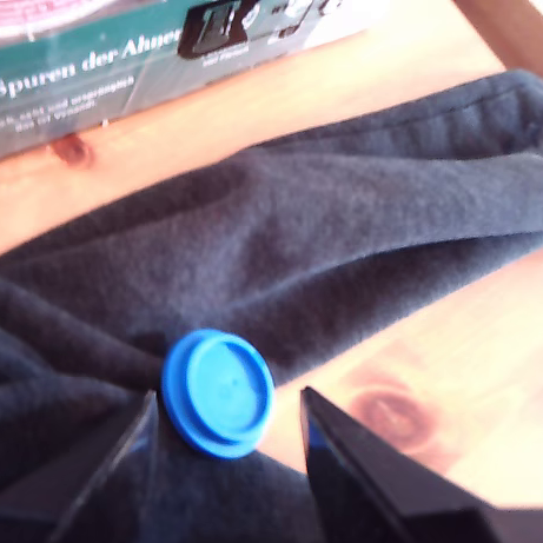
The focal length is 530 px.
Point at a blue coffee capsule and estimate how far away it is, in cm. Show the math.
Location: (218, 392)
Edges: (201, 451), (231, 334)
Span in pixels = sqrt((231 - 201)**2 + (451 - 334)**2) = 121 px
True span ~ 3.1 cm
Depth = focal length * true span / span in pixels = 530 * 3.1 / 121 = 13.6 cm
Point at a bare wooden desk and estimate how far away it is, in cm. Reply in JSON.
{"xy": [414, 389], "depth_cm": 18.4}
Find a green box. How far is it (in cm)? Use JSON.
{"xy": [1, 112], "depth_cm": 15.1}
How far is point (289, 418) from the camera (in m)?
0.170
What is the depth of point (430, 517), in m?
0.068
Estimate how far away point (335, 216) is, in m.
0.152
